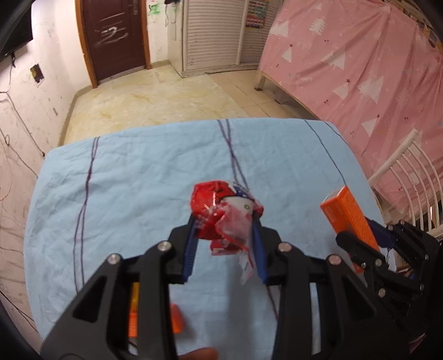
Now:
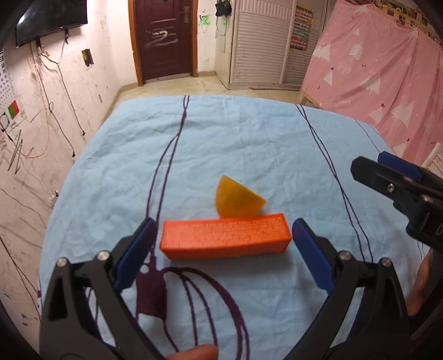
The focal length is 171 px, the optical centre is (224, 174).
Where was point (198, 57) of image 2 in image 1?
[150, 48]
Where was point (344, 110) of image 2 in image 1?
[306, 87]
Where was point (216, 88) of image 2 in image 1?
[170, 78]
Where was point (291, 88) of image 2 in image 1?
[249, 68]
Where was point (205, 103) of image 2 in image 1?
[110, 148]
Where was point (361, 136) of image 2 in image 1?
[312, 147]
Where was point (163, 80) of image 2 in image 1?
[117, 78]
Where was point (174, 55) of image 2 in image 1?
[125, 50]
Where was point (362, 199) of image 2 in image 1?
hidden
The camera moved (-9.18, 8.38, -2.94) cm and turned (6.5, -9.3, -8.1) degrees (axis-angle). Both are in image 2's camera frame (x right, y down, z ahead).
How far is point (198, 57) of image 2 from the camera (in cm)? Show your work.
In image 1: (150, 48)
Lens distortion: too large to triangulate
Depth by eye ≈ 202.5 cm
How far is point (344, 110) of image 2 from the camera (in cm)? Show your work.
In image 1: (306, 87)
Lens distortion: too large to triangulate
Depth by eye ≈ 115.3 cm
